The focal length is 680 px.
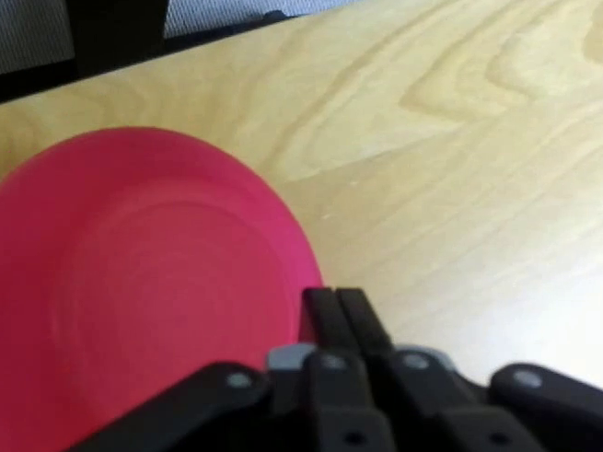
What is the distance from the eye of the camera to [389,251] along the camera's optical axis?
0.951ft

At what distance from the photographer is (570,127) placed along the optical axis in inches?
12.47

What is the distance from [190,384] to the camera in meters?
0.12

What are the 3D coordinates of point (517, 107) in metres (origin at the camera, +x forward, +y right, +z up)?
(0.312, 0.092, 0.051)

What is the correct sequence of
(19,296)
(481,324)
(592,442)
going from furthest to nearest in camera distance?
(481,324) > (19,296) > (592,442)

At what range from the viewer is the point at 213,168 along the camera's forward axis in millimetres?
190

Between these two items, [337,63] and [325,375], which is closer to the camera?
[325,375]

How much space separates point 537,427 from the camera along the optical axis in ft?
0.39

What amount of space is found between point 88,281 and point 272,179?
4.29 inches

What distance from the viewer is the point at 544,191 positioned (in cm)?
31.0

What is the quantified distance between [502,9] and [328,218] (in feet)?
0.40

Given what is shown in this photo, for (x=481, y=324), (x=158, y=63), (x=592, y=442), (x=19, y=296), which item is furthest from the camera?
(x=481, y=324)

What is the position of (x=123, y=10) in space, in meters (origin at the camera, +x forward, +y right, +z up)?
(0.649, -0.172, 0.209)

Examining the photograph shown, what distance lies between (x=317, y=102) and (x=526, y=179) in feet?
0.32

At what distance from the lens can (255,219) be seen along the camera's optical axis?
19.7 centimetres

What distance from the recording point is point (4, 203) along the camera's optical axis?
172 millimetres

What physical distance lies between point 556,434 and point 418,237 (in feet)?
0.59

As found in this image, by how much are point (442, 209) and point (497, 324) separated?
54 mm

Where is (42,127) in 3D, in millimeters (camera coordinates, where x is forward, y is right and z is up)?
(259, -102, 39)

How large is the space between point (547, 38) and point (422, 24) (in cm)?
5.7

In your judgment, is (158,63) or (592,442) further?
(158,63)

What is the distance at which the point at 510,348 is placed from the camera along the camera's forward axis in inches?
11.75

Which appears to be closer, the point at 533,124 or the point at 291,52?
the point at 291,52
